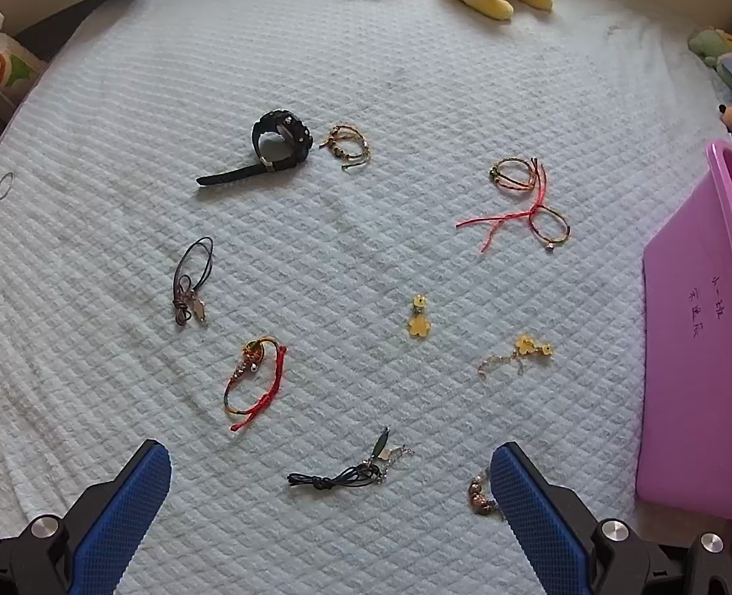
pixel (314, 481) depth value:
30.6 centimeters
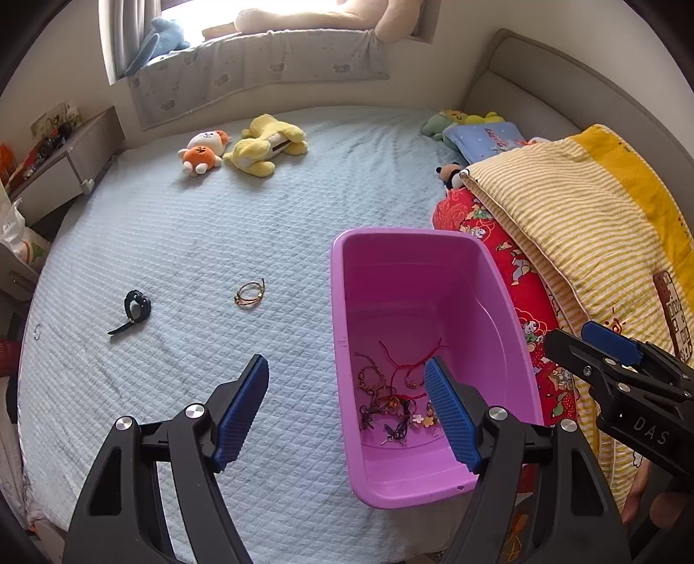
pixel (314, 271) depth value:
55.4 centimeters
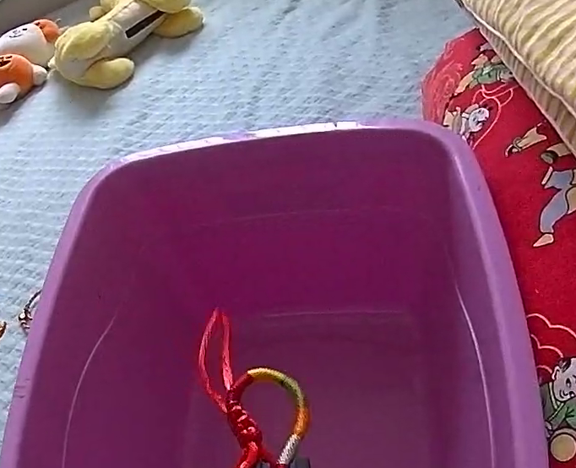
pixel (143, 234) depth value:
36.5 centimeters
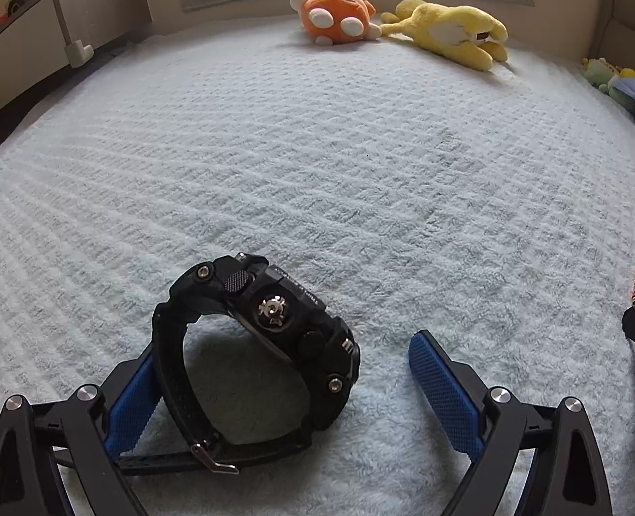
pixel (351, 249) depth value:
14.1 centimeters
